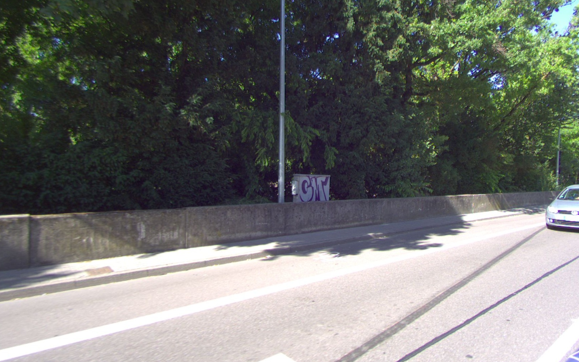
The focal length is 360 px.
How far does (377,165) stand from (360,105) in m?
2.13

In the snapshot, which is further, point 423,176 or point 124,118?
point 423,176

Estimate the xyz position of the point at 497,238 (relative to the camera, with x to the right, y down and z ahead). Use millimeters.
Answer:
(5495, 1461, 9314)

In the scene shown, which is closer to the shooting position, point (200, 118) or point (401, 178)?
point (200, 118)

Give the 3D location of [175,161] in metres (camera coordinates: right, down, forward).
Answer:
(-2.72, -0.45, 8.49)

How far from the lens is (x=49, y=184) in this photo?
23.1 ft

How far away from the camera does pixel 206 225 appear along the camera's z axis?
746cm

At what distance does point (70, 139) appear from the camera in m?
8.09

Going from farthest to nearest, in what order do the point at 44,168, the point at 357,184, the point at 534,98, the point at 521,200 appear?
the point at 534,98 → the point at 521,200 → the point at 357,184 → the point at 44,168

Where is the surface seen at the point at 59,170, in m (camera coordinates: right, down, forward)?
(-4.53, -0.21, 7.09)

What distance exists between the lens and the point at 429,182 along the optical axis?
15.4 m

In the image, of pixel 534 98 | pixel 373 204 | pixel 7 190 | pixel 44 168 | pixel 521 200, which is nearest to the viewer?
pixel 7 190

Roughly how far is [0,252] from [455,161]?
55.9ft

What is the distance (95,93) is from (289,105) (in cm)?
534

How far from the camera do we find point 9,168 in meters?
6.90

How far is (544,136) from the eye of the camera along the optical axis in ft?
82.9

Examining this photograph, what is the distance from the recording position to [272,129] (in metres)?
10.8

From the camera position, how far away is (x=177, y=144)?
852cm

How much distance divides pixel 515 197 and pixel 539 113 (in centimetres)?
1175

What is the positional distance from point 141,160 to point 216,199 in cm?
217

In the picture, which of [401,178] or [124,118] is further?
[401,178]

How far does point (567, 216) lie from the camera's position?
10917 millimetres

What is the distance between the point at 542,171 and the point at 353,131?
20910 mm
